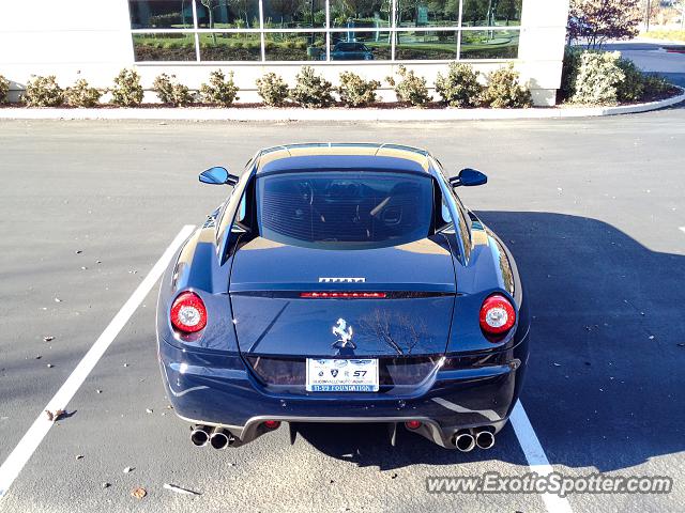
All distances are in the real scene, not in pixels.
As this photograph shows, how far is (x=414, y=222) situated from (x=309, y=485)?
1.51m

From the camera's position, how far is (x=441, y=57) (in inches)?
655

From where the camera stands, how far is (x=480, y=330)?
10.3 ft

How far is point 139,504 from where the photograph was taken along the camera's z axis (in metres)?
3.21

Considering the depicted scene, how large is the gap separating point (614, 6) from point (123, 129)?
17056 mm

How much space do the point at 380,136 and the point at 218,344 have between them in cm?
1051

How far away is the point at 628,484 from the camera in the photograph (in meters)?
3.38

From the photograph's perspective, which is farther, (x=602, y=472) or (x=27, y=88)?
(x=27, y=88)

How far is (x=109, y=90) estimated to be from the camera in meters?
16.4

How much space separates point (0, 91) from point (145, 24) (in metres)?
3.87

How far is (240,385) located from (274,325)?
1.03ft

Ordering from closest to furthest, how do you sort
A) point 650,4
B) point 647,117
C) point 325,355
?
1. point 325,355
2. point 647,117
3. point 650,4

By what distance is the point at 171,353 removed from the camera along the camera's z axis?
10.5 ft

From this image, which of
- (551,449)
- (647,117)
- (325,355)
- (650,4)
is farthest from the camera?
(650,4)

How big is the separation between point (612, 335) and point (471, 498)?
227 centimetres

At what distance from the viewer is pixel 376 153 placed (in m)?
4.39

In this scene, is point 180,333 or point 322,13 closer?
point 180,333

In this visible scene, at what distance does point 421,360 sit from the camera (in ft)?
10.0

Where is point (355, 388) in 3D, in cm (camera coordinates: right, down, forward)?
(6, 60, 303)

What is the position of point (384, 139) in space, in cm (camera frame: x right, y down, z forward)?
(81, -225, 1280)

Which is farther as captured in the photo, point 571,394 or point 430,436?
point 571,394

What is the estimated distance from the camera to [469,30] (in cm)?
1653

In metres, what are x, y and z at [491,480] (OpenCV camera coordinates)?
(0.77, 1.15, 3.42)
